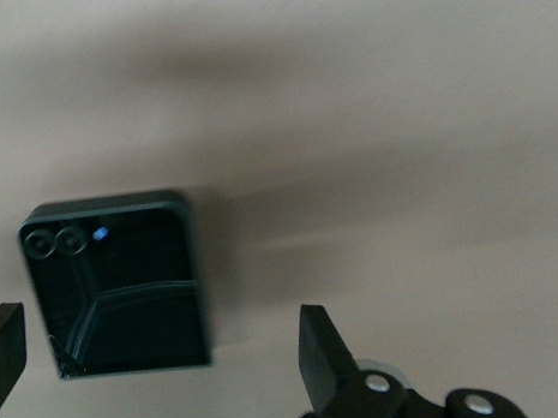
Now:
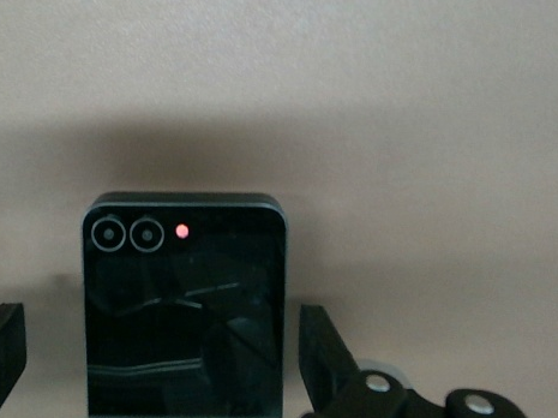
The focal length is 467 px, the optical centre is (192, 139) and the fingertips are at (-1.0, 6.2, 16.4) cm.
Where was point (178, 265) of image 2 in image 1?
[101, 260]
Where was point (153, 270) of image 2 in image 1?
[82, 267]
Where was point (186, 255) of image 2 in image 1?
[106, 252]
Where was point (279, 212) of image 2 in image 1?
[175, 209]
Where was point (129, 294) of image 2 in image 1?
[68, 287]
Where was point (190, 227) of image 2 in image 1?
[105, 230]
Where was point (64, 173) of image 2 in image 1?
[1, 193]
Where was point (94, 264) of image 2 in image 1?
[36, 267]
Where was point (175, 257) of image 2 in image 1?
[98, 254]
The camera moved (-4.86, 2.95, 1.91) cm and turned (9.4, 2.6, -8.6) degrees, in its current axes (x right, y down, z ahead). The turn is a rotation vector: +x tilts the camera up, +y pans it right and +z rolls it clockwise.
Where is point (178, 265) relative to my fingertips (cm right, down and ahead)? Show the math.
In image 1: (101, 260)
Lens distortion: small
With the camera's turn undone = (101, 260) rotated by (-9.4, -2.6, 8.6) degrees = (49, 330)
Parallax in x = 49 - 178 = -129 px
Pixels from centre = 49 - 192 = -143 px
Depth = (focal length * move right - pixels from centre * move ahead) / parallax = (467 * (-4.86) - (-143) * 1.91) / (-129) = (-2269.62 - (-273.13)) / (-129) = -1996.49 / (-129) = 15.5 cm
Right of the camera = (x - centre x) * depth / focal length = (178 - 192) * 15.5 / 467 = -0.5 cm
Down from the camera = (y - centre y) * depth / focal length = (265 - 139) * 15.5 / 467 = 4.2 cm
From the fingertips = (right, down, depth) - fingertips = (-0.5, 4.2, 15.5) - (-1.0, 6.2, 16.4) = (0.5, -2.0, -0.9) cm
Between the fingers? no
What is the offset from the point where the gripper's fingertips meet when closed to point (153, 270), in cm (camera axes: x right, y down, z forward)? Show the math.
In image 1: (82, 267)
Lens distortion: small
With the camera's turn undone = (82, 267) rotated by (-9.4, -2.6, 8.6) degrees = (27, 335)
Parallax in x = 27 - 153 = -126 px
Pixels from centre = 27 - 192 = -165 px
Depth = (focal length * move right - pixels from centre * move ahead) / parallax = (467 * (-4.86) - (-165) * 1.91) / (-126) = (-2269.62 - (-315.15)) / (-126) = -1954.47 / (-126) = 15.5 cm
Right of the camera = (x - centre x) * depth / focal length = (153 - 192) * 15.5 / 467 = -1.3 cm
Down from the camera = (y - centre y) * depth / focal length = (270 - 139) * 15.5 / 467 = 4.3 cm
From the fingertips = (right, down, depth) - fingertips = (-1.3, 4.3, 15.5) - (-1.0, 6.2, 16.4) = (-0.3, -1.9, -0.9) cm
Between the fingers? no
